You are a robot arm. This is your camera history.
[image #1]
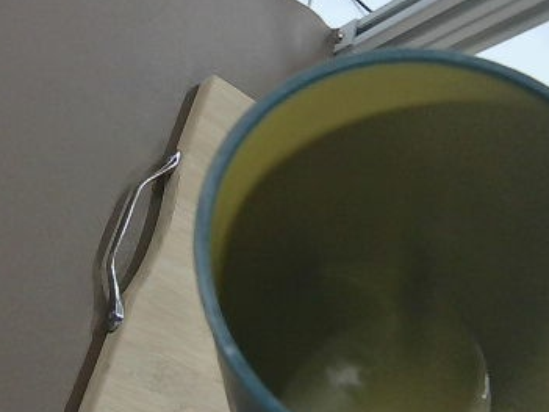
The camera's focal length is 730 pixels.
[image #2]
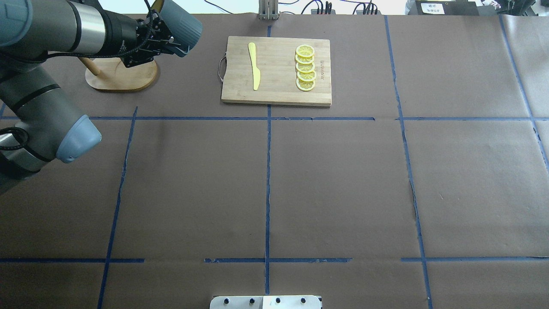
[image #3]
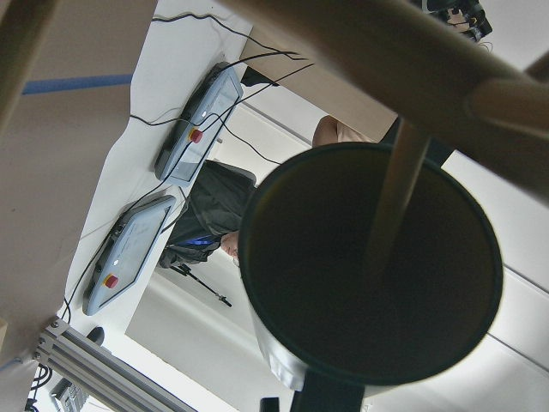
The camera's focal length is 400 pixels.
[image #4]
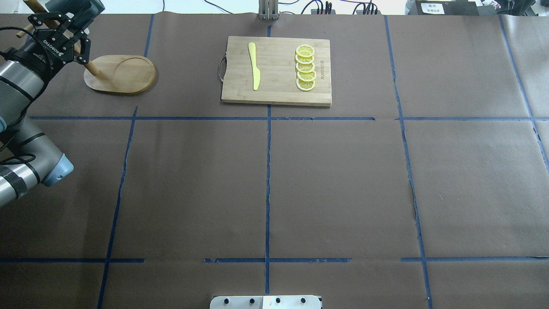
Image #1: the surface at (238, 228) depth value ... 149 millimetres.
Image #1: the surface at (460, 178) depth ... 152 millimetres.
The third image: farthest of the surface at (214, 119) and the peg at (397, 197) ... The surface at (214, 119).
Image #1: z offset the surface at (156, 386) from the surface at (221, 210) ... 284 millimetres.
